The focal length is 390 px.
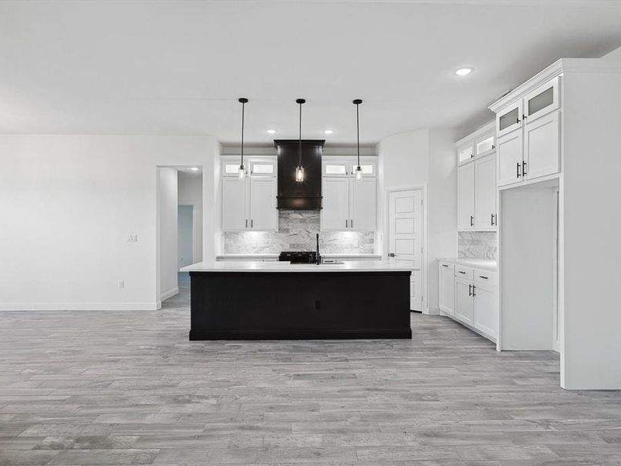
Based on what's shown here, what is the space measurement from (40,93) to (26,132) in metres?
2.28

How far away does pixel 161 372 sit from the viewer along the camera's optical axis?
367 centimetres

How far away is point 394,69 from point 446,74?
607 mm

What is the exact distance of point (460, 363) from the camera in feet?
12.9

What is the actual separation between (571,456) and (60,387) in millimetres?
3793

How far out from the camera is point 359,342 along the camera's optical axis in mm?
4683

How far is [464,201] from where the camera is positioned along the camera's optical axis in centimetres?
601

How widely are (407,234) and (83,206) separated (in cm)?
558

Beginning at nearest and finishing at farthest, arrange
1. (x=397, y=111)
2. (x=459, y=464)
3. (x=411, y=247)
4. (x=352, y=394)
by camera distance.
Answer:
(x=459, y=464) → (x=352, y=394) → (x=397, y=111) → (x=411, y=247)

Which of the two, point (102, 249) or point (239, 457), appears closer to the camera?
point (239, 457)

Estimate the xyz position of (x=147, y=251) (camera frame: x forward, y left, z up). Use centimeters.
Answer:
(668, 281, -32)

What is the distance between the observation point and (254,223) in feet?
24.0

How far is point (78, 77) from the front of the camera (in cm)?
423

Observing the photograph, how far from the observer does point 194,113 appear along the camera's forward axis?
5.47 m

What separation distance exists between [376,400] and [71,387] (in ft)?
8.43

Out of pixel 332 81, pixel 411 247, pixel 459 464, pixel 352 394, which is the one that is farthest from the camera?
pixel 411 247

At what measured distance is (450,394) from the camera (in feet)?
10.4

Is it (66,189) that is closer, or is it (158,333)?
(158,333)

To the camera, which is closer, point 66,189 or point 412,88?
point 412,88

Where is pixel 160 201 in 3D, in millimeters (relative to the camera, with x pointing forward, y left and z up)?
(6982, 2714, 568)

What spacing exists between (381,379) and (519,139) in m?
2.67

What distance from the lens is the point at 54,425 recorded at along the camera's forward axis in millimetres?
2625

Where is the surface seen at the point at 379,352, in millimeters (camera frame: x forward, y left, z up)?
(4311, -758, -1316)
